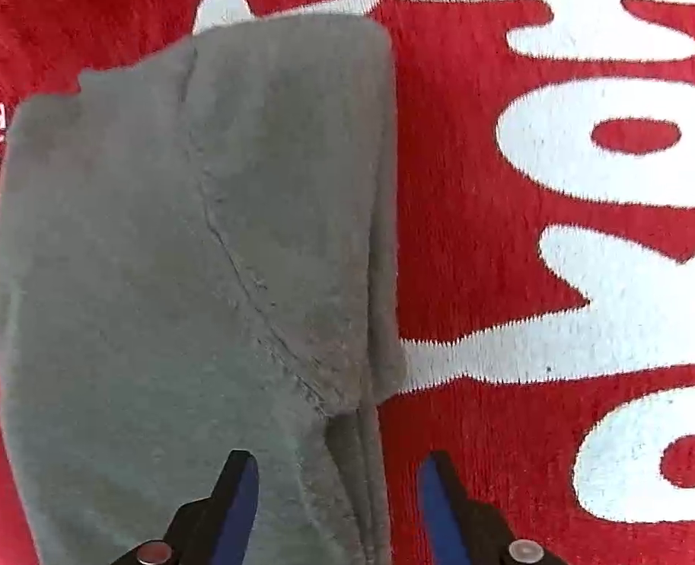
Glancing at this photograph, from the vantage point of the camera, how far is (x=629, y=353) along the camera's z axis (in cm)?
16.1

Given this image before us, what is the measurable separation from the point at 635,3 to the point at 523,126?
0.11m

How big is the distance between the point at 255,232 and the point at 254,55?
0.269ft

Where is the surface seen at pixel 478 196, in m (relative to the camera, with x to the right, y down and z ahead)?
(0.054, -0.037, 0.189)

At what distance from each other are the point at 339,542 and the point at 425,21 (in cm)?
23.6

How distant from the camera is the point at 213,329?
0.522ft

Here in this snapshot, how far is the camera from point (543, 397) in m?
0.17

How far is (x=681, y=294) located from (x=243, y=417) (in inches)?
6.99

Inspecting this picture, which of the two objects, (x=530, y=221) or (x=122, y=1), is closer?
(x=530, y=221)

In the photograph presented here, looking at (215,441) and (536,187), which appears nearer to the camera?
(215,441)

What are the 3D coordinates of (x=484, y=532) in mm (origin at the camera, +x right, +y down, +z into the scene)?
(27, 47, 79)

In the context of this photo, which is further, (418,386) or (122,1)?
(122,1)

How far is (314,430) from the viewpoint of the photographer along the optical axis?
0.14m

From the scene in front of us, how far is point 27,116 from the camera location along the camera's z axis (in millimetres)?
243

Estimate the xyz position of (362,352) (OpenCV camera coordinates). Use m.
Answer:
(0.005, 0.023, 0.150)

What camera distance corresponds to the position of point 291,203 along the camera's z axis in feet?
0.53

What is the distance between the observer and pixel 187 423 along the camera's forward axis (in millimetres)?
157

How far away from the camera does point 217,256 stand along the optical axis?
0.16 meters

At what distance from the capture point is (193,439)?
15.6cm

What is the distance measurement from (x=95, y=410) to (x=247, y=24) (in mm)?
184

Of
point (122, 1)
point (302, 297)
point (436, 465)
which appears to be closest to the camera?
point (436, 465)

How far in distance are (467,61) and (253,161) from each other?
0.12 metres

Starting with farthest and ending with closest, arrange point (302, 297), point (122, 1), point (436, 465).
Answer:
point (122, 1) → point (302, 297) → point (436, 465)
